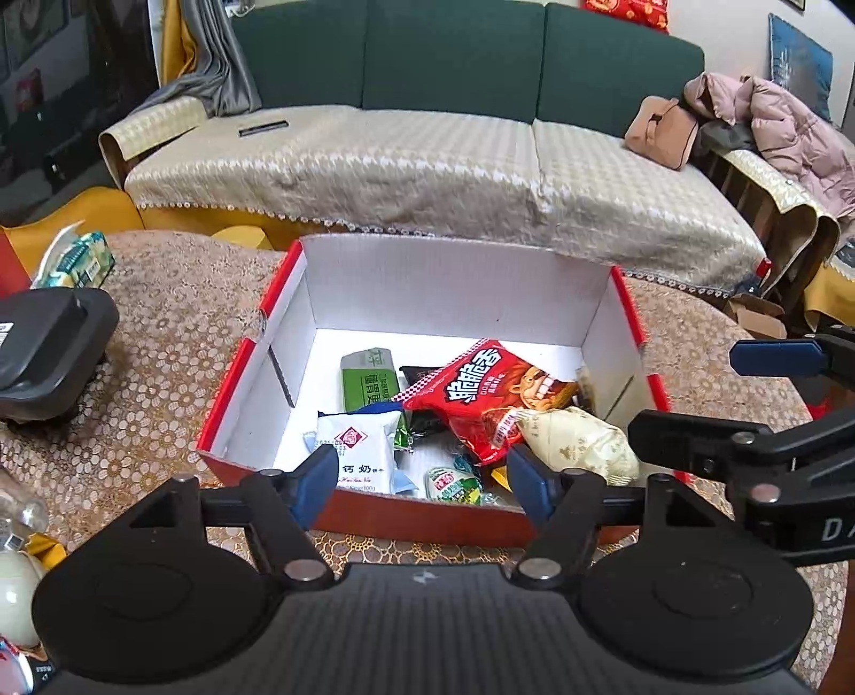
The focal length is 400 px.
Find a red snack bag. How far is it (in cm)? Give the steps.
Position in the image: (476, 394)
Edge pixels: (456, 435), (513, 354)
Apparent span = sqrt((513 - 456)^2 + (435 - 354)^2) = 99 px
True span: about 7.3 cm
Distance from the camera = focal length * true span / apparent span = 400 * 7.3 / 99 = 29.5 cm
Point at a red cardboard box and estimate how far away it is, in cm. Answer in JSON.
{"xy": [422, 298], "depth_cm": 35.8}
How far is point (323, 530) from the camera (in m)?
0.265
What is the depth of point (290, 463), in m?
0.298
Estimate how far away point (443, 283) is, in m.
0.346
